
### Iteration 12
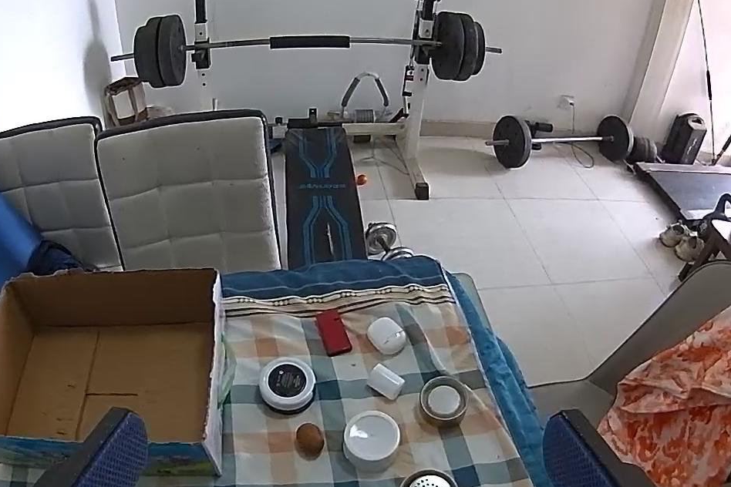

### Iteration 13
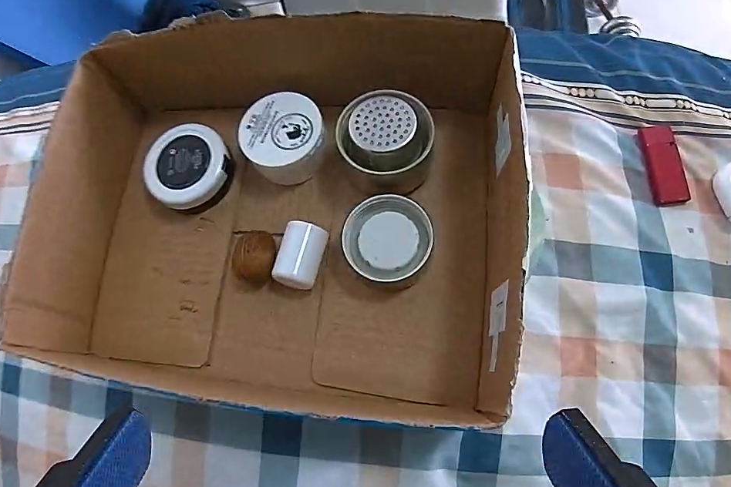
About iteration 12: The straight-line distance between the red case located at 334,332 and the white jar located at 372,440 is 18.4 cm.
